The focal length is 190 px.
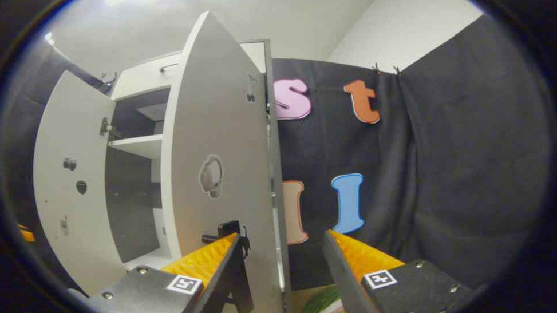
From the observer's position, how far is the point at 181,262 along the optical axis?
0.088 metres

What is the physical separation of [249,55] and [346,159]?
0.654 metres

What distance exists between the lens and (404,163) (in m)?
0.863

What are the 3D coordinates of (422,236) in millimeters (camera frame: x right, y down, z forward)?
(838, 525, 723)

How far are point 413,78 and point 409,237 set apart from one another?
3.736 ft

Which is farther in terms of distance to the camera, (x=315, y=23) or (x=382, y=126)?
(x=315, y=23)

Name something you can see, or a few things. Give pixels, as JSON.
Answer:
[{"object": "dark handle", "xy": [222, 230]}]

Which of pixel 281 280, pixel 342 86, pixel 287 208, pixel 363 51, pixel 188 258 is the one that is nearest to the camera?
pixel 188 258

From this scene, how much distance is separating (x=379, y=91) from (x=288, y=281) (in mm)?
1153

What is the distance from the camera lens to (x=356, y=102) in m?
0.898

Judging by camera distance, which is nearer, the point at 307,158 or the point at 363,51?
the point at 307,158

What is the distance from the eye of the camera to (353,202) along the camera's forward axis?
803 millimetres

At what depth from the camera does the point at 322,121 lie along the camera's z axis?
85.1cm

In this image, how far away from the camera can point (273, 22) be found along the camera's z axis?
1.572 meters

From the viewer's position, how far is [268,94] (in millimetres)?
426

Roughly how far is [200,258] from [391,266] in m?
0.122

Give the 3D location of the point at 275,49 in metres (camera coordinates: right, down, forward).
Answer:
(-0.036, -1.604, 2.055)

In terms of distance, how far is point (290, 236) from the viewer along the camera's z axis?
72.2 cm
